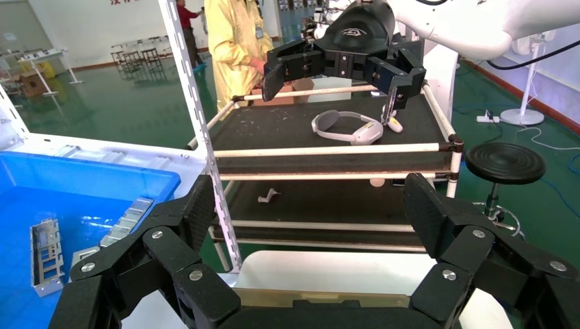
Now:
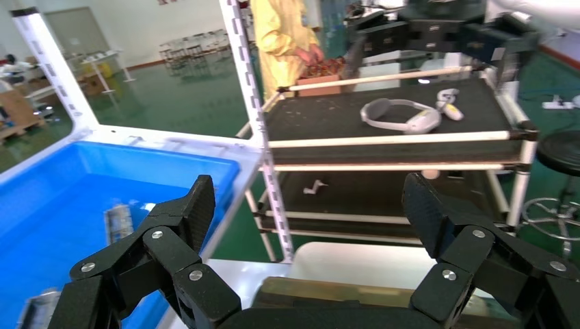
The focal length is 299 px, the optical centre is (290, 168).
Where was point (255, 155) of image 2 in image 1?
[200, 166]
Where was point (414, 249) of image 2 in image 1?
[355, 255]
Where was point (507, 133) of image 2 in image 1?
[438, 145]
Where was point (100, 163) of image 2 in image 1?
[29, 175]
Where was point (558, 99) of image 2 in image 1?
[488, 113]
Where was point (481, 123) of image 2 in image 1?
[419, 136]
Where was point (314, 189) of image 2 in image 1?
[268, 198]
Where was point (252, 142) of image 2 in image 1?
[197, 153]
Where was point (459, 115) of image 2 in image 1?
[400, 128]
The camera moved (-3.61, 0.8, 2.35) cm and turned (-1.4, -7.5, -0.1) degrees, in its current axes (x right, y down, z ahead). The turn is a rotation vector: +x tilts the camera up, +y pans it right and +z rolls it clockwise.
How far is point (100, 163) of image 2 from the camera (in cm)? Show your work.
Same point in image 1: (29, 175)
Lens distortion: small
Without the rotation = (29, 175) rotated by (1.4, 7.5, 0.1) degrees = (91, 167)
Disparity in x = 91 − 100 = -9 px, too small to triangulate
Estimated depth ≈ 58.3 cm
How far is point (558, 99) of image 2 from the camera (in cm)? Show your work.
Same point in image 1: (488, 113)
Lens distortion: small
Without the rotation = (488, 113) rotated by (1.4, 7.5, 0.1) degrees = (551, 100)
Disparity in x = 551 − 558 = -7 px, too small to triangulate
Estimated depth ≈ 271.7 cm
